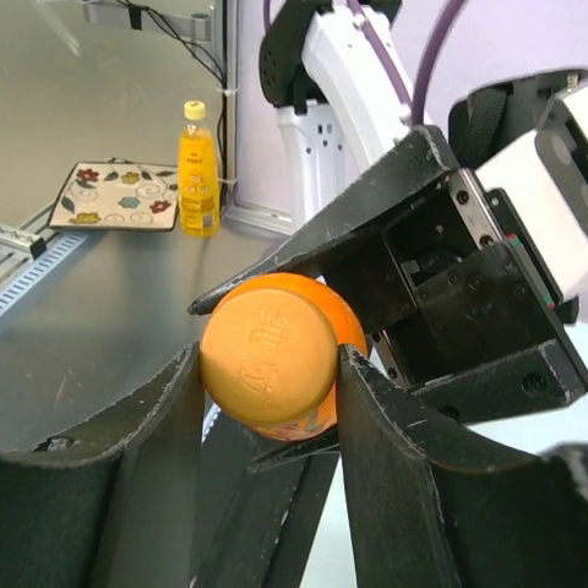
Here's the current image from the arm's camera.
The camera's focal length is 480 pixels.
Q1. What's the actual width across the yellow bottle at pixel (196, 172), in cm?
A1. Maybe 6.1 centimetres.

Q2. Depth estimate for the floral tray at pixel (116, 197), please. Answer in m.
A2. Maybe 0.884 metres.

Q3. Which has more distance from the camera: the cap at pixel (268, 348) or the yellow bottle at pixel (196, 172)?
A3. The yellow bottle.

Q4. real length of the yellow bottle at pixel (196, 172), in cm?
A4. Maybe 22.4 centimetres.

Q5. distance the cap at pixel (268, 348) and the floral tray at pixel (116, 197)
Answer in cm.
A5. Just about 83.3 centimetres.

